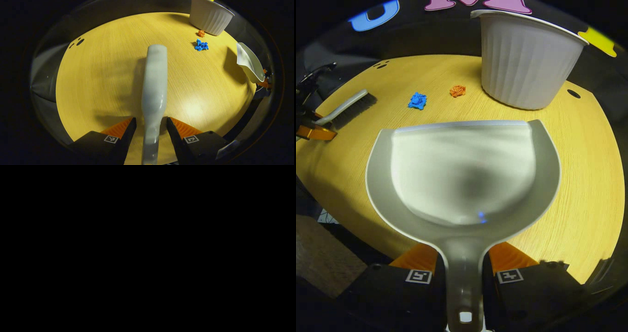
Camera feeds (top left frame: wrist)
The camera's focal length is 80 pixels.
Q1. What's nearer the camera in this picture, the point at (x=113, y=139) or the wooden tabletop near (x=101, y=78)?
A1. the point at (x=113, y=139)

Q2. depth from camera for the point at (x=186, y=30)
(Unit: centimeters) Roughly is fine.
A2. ~22 cm

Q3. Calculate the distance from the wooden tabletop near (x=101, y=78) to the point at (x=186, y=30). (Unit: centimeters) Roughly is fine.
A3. ~33 cm

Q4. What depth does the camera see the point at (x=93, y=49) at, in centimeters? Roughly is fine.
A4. ~19 cm

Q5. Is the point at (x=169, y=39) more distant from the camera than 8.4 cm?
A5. yes

